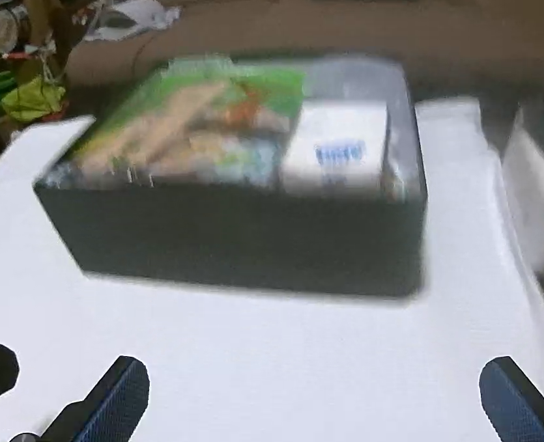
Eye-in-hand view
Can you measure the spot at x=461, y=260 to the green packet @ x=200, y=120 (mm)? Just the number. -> 279
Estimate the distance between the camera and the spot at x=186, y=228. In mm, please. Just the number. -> 305
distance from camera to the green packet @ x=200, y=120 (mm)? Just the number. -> 366
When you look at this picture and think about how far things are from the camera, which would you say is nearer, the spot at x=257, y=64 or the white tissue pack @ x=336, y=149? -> white tissue pack @ x=336, y=149
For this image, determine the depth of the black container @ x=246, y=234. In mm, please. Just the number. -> 297
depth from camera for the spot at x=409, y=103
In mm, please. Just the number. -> 365
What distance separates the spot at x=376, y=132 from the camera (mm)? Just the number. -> 316
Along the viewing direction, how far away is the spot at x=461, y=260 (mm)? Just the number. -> 346
